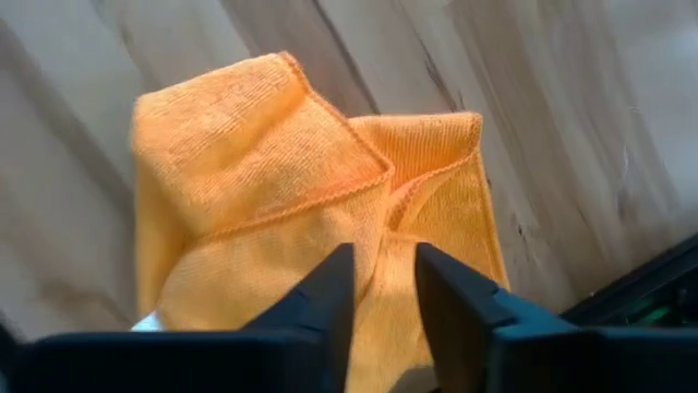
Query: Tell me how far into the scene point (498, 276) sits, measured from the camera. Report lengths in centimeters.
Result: 20.4 cm
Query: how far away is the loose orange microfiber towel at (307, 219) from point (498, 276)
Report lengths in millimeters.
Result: 118 mm
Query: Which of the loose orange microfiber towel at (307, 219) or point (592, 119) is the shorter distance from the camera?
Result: the loose orange microfiber towel at (307, 219)
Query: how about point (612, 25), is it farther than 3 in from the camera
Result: yes
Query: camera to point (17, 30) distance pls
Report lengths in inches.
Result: 6.3 in
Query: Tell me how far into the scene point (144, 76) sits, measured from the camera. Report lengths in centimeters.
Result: 17.2 cm
